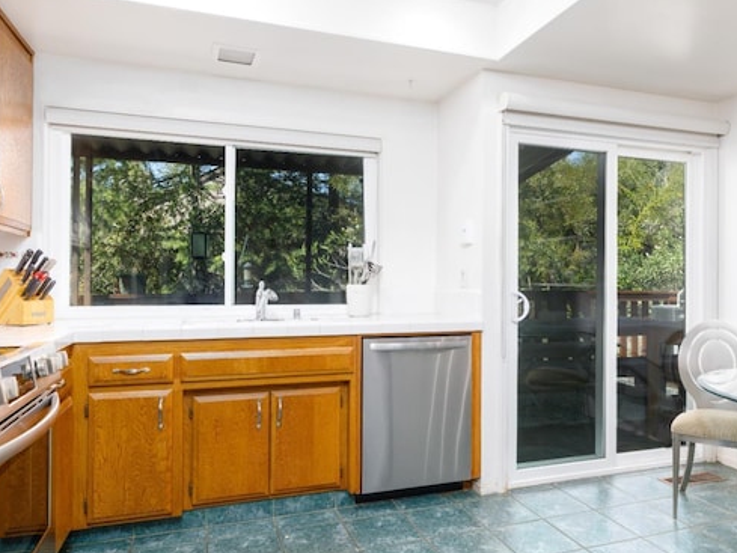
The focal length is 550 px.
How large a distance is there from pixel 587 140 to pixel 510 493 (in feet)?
6.63

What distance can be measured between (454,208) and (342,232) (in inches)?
28.1

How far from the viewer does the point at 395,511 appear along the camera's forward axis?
268cm

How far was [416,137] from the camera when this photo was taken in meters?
3.49

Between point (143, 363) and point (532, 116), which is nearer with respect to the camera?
point (143, 363)

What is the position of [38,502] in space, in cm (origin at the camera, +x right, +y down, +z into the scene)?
(-98, 68, 168)

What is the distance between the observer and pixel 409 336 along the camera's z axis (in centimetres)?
280

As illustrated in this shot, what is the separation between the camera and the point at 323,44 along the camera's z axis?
8.76ft

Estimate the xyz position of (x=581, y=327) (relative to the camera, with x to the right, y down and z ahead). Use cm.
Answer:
(126, 30, 319)

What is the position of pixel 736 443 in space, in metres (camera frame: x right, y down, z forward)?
(1.68, 0.76, 2.43)

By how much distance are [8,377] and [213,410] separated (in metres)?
1.19

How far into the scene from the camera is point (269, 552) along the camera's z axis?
230 centimetres

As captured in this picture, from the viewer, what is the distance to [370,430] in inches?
108

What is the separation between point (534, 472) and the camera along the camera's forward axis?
119 inches

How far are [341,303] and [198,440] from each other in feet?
4.03

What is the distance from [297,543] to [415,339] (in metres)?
1.07

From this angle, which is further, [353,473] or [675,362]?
[675,362]

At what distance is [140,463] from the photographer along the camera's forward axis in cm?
244

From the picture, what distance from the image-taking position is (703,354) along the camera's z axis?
2.84 metres

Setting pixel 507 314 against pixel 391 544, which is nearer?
pixel 391 544

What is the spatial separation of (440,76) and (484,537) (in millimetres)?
2353
